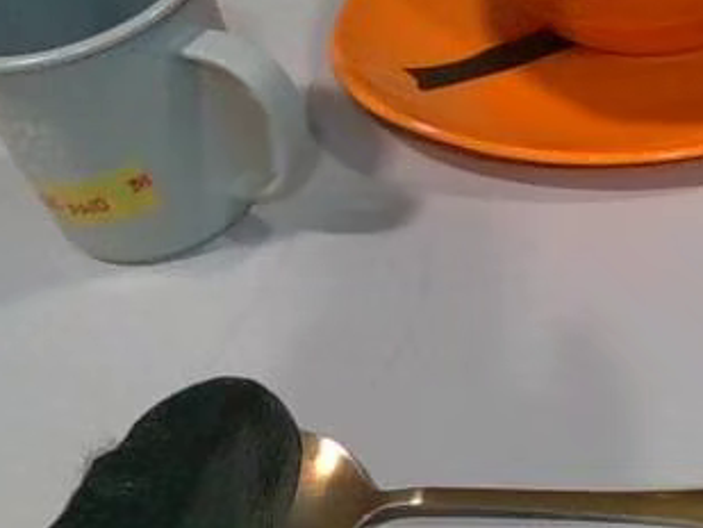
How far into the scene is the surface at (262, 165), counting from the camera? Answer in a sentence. The z-distance from the camera to the surface at (262, 165) is 29.9 cm.
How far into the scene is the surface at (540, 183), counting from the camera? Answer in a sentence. The z-distance from the camera to the surface at (540, 183) is 29.5 cm.
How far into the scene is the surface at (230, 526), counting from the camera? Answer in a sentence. The z-distance from the camera to the surface at (230, 526) is 8.1 cm.
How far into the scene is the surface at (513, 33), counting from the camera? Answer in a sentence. The z-distance from the camera to the surface at (513, 33) is 35.3 cm.
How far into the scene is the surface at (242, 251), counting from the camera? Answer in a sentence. The z-distance from the camera to the surface at (242, 251) is 30.6 cm.
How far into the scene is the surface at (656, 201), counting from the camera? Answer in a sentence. The z-distance from the camera to the surface at (656, 201) is 27.5 cm.
